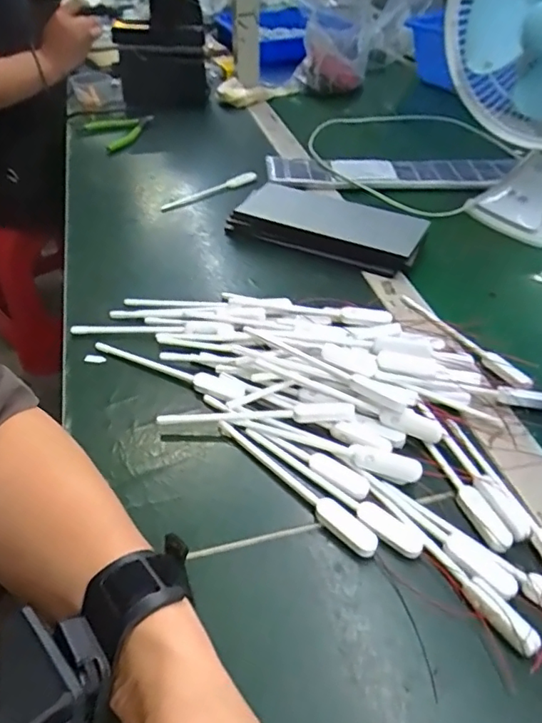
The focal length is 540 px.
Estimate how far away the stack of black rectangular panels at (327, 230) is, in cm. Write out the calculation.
Opposite edges: (237, 206), (416, 256)
Actual size ~ 21.0 cm
Size in the image = sqrt((416 - 237)**2 + (256 - 206)**2) = 186 px
Depth = focal length * actual size / size in the image = 540 * 21.0 / 186 = 61.0 cm
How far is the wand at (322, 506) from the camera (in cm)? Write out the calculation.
Opposite edges: (221, 422), (375, 552)
Actual size ~ 13.8 cm
Size in the image = sqrt((375 - 221)**2 + (552 - 422)**2) = 202 px
Depth = focal length * actual size / size in the image = 540 * 13.8 / 202 = 36.9 cm
